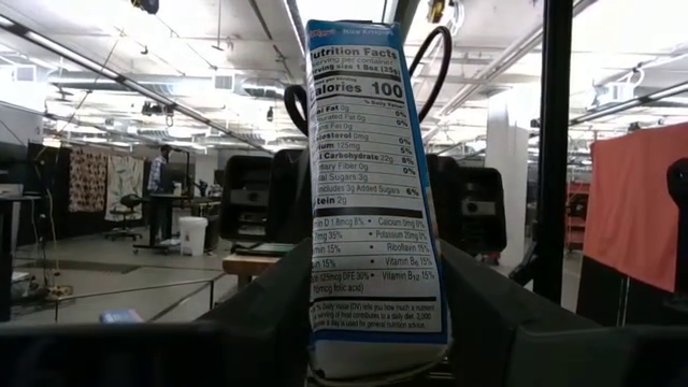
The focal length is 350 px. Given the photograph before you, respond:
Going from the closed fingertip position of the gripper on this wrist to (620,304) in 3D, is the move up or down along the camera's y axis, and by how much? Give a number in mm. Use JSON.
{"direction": "down", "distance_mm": 872}

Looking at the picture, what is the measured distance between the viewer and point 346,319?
8.5 centimetres

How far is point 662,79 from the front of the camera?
4029 millimetres

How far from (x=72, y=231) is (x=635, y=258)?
20.702ft

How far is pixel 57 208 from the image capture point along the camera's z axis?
4199 millimetres

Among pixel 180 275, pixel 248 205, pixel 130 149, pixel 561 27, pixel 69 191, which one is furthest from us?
pixel 130 149

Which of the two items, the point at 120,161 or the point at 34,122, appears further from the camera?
the point at 120,161

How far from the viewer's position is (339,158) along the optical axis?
10.2 cm

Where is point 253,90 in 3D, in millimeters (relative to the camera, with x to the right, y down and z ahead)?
(-1342, -1517, 5010)

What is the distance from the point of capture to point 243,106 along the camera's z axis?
519.8 centimetres

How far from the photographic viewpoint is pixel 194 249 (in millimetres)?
4829

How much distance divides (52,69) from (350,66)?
226.68 inches

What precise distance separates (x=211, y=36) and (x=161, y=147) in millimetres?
1784

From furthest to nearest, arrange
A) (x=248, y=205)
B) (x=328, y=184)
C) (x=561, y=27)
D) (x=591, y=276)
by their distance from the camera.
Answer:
(x=591, y=276), (x=561, y=27), (x=248, y=205), (x=328, y=184)

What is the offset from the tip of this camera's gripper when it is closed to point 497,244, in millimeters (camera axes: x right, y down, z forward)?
(88, 13, 117)

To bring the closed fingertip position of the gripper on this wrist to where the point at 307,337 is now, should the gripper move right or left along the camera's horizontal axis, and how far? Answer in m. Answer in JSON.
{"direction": "left", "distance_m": 0.020}

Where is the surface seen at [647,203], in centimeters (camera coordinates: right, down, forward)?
(234.3, 6.0, 267.4)

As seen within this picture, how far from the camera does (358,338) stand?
85mm

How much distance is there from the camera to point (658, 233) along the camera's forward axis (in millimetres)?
2552

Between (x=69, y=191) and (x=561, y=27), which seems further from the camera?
(x=69, y=191)

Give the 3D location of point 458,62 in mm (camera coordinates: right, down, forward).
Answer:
(1437, -1705, 4437)

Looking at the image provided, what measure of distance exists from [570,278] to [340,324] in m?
4.808

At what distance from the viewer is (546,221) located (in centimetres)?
59.8

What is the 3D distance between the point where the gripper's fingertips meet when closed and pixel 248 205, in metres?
0.130

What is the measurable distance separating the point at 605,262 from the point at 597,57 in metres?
2.376

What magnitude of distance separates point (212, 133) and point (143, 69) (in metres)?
1.208
